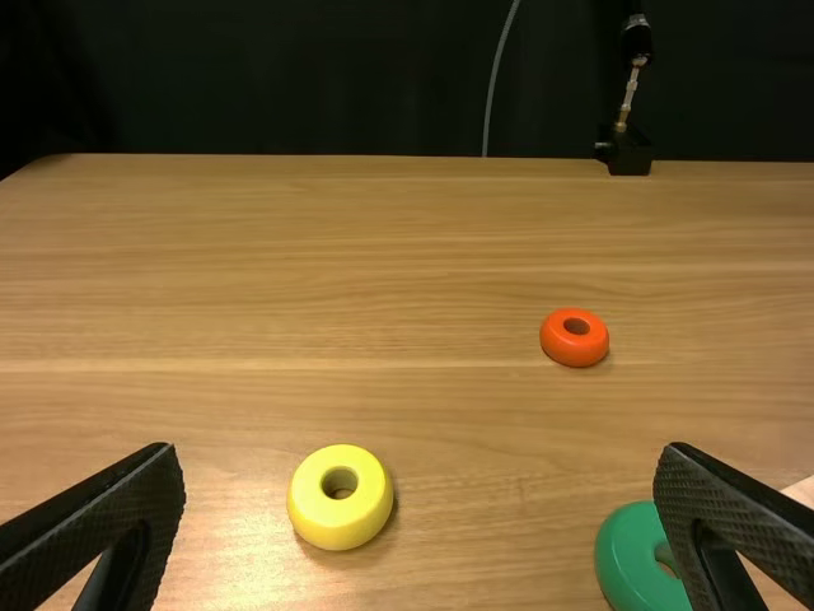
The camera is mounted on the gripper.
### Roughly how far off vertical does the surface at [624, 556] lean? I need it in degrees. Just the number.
79

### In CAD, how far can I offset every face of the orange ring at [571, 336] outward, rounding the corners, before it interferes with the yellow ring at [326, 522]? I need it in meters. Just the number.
0.138

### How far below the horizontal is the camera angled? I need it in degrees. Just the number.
38

